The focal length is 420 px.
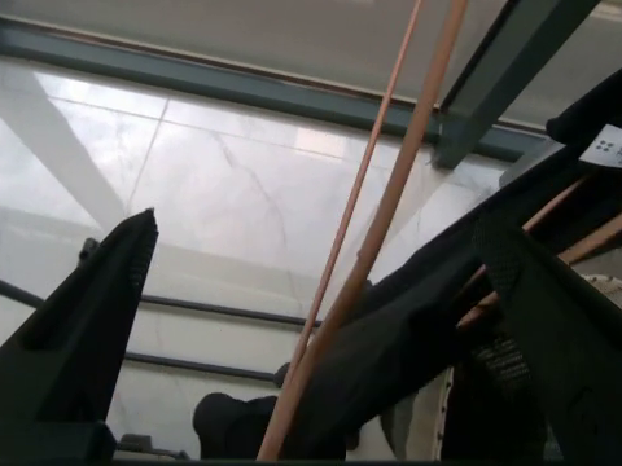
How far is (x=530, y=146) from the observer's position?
1205 mm

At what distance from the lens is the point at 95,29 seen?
1.06m

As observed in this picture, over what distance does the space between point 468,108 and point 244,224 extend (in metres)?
0.63

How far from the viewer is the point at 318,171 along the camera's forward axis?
1.14 metres

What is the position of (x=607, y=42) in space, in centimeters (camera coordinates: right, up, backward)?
(62.1, 40.2, -91.5)

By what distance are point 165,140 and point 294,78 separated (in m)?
0.38

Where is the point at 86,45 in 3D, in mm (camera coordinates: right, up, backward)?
(-595, 496, -1059)

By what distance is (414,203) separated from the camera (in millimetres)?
1173

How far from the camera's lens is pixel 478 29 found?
93.4 cm

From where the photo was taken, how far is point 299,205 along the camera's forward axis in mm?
1112

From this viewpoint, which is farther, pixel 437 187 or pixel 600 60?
pixel 437 187

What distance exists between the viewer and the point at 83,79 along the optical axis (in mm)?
1089

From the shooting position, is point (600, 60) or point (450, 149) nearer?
point (600, 60)

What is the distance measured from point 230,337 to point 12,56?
0.96 metres

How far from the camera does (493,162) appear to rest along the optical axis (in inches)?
49.42

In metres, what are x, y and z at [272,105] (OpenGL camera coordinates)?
(-0.105, 0.347, -1.133)

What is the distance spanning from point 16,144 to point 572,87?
1395 mm

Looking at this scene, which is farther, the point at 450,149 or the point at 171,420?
the point at 450,149

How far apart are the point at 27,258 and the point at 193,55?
2.192 feet

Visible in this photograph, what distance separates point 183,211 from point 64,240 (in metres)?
0.30

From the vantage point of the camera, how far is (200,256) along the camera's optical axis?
3.406 ft
